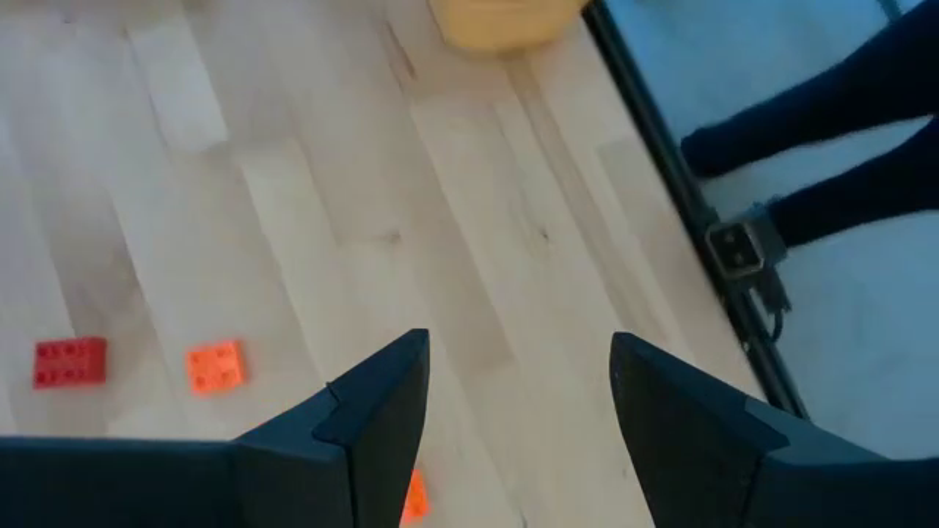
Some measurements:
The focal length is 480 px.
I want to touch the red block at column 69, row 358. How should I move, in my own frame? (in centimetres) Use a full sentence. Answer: Using the gripper's own axes, the move from the fingertips to the red block at column 69, row 358 is 27.8 cm to the left, 10.7 cm down and 17.4 cm forward.
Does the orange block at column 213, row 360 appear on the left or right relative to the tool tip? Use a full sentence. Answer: In the photo, the orange block at column 213, row 360 is found to the left of the gripper.
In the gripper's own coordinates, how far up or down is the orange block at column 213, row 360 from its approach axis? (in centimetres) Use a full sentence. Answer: In the end effector's frame, the orange block at column 213, row 360's up/down displacement from the approach line is 11.4 cm down.
